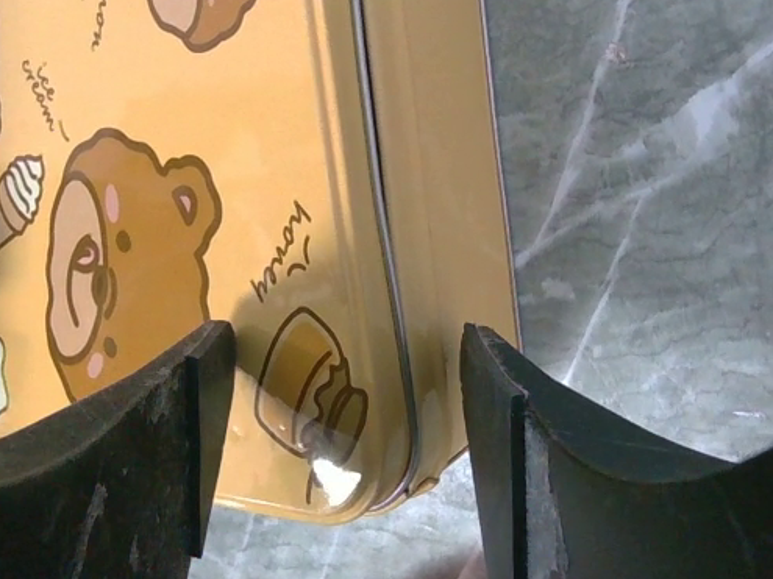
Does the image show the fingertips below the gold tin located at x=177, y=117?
Yep.
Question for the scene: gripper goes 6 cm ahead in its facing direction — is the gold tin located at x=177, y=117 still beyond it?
Nope
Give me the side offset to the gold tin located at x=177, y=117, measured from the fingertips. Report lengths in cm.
Probably 4.0 cm left.
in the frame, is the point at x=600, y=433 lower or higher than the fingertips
The point at x=600, y=433 is lower in the frame.
